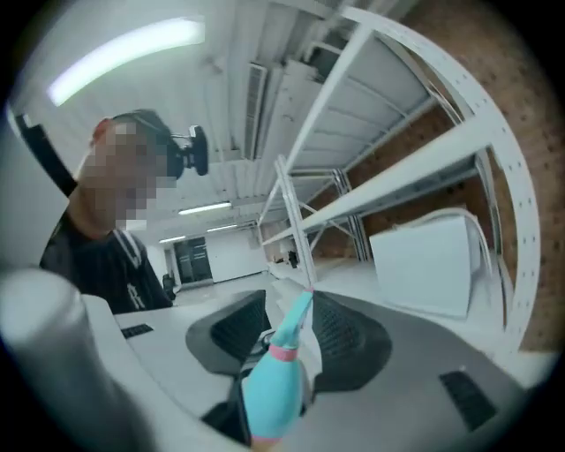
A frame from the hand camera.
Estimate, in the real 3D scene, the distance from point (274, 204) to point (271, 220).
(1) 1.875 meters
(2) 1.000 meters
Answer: 2
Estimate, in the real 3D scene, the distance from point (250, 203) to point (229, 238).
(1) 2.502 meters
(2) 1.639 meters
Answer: 1
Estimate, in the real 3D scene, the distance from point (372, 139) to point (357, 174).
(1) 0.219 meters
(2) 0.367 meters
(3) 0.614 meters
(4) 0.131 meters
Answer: 2
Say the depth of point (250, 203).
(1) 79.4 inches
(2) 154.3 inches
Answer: 2
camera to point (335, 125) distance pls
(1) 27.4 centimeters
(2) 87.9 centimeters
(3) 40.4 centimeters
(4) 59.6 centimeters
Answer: 4
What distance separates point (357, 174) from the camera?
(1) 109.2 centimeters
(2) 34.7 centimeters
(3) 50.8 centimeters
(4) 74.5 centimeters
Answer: 1
